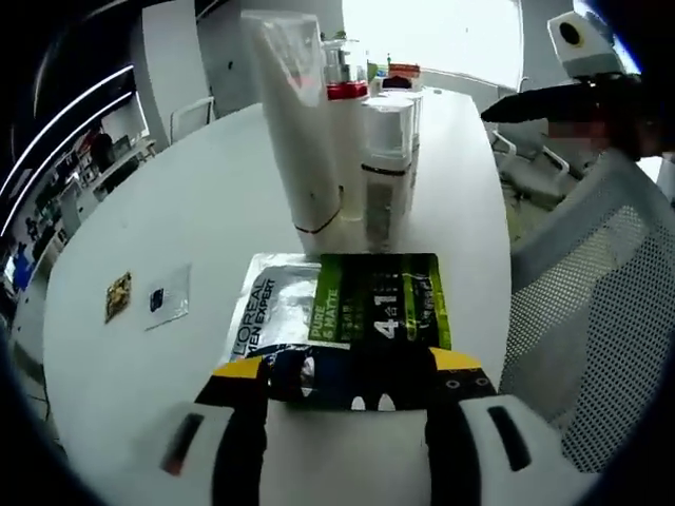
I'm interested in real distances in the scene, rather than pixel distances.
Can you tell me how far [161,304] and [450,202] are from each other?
0.334 m

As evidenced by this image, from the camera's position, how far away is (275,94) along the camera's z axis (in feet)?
0.297

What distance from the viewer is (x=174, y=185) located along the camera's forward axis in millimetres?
359

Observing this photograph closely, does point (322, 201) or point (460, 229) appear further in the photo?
point (460, 229)

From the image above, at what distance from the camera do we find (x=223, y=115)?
267.3cm

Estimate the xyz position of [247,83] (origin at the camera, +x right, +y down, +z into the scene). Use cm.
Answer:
(-129.2, -230.1, 218.3)

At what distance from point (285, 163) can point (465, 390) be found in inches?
5.84

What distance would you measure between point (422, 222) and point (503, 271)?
0.311ft

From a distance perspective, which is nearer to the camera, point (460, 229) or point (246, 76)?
point (460, 229)

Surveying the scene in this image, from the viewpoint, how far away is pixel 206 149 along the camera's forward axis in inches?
19.48

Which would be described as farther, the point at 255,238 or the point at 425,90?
the point at 425,90

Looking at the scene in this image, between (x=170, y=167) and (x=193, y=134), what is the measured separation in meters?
0.446

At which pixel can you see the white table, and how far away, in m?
(158, 232), 0.250 m

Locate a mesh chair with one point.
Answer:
[591, 306]

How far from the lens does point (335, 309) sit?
0.502 feet

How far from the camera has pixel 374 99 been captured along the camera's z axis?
0.108 meters

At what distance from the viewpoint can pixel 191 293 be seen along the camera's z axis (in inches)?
6.88

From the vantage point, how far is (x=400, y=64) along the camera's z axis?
1069 millimetres

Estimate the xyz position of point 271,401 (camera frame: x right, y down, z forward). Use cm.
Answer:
(-4.5, 9.5, 11.4)
